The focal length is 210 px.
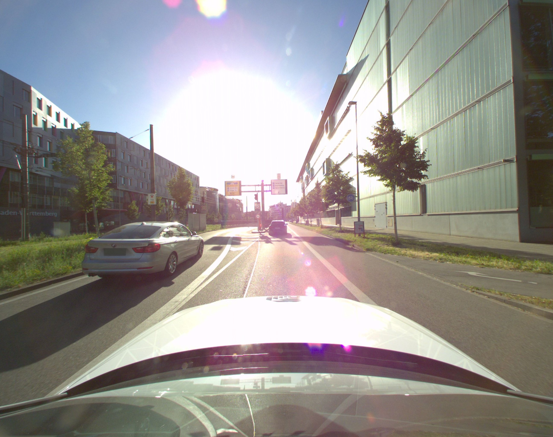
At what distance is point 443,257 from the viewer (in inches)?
288

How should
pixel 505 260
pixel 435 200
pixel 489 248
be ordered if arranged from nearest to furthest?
pixel 505 260
pixel 489 248
pixel 435 200

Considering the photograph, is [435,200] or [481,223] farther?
[435,200]

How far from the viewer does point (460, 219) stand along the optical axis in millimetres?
12506

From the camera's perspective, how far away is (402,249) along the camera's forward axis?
909 centimetres

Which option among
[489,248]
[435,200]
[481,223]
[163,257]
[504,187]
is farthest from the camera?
[435,200]

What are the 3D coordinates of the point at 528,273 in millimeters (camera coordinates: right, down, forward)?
(6148, 1377, 5116)

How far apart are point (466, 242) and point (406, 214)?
26.2ft

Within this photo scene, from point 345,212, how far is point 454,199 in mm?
35913

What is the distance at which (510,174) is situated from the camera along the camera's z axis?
983cm

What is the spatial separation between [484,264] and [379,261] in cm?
280

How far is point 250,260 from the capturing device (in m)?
7.87

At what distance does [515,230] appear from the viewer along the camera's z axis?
31.5 feet

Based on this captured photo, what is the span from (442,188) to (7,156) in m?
62.3

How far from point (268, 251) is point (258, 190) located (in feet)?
75.8

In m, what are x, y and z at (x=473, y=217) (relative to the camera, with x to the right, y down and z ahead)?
(10.88, 0.02, 11.66)

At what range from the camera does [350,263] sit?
716 cm

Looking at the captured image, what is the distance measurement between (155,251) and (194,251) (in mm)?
3109

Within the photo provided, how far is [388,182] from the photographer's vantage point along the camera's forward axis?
1040 cm

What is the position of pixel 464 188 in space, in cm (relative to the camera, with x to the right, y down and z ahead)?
(1093, -170, 1228)

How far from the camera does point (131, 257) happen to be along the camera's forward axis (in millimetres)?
4252

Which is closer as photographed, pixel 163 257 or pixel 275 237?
pixel 163 257

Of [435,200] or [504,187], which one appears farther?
[435,200]
